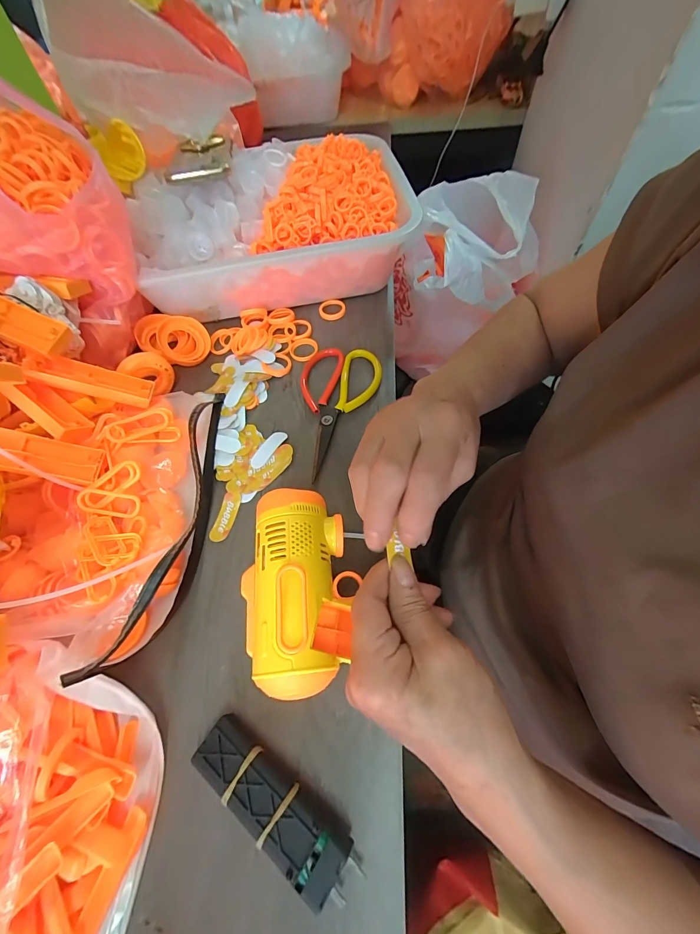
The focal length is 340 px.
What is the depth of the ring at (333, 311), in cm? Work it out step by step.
Opposite edges: (318, 310), (346, 309)
Physical size parallel to the image plane ≈ 3.7 cm
Apparent size = √((346 − 318)² + (310 − 309)²) = 28 px
Depth = focal length × physical size ÷ apparent size = 340 × 3.7 ÷ 28 = 44.9 cm
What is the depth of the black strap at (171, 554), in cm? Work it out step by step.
Opposite edges: (221, 395), (76, 683)
Physical size parallel to the image plane ≈ 28.1 cm
Apparent size = √((221 − 76)² + (683 − 395)²) = 322 px
Depth = focal length × physical size ÷ apparent size = 340 × 28.1 ÷ 322 = 29.7 cm
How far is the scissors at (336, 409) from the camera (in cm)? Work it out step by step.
Opposite edges: (382, 371), (311, 477)
Physical size parallel to the image plane ≈ 13.9 cm
Apparent size = √((382 − 311)² + (477 − 371)²) = 128 px
Depth = focal length × physical size ÷ apparent size = 340 × 13.9 ÷ 128 = 36.9 cm
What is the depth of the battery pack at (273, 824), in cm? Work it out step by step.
Opposite edges: (204, 738), (343, 904)
Physical size parallel to the image plane ≈ 13.5 cm
Apparent size = √((343 − 204)² + (904 − 738)²) = 217 px
Depth = focal length × physical size ÷ apparent size = 340 × 13.5 ÷ 217 = 21.2 cm
